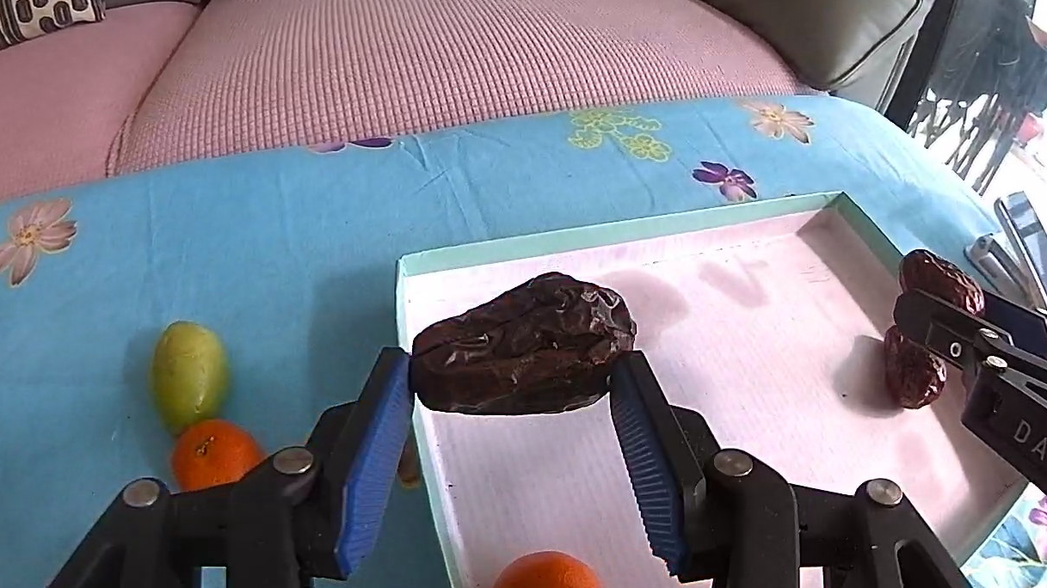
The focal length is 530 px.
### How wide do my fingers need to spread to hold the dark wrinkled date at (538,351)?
1.2 inches

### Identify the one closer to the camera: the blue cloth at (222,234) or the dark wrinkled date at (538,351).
The dark wrinkled date

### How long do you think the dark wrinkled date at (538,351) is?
2.1 inches

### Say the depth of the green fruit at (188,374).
7.2 inches

